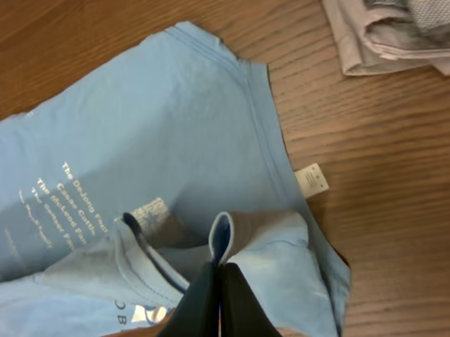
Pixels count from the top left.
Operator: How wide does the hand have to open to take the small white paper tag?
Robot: 0.02 m
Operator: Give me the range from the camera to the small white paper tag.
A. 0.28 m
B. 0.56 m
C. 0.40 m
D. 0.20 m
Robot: A
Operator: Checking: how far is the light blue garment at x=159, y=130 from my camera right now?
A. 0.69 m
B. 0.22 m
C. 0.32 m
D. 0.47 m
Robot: C
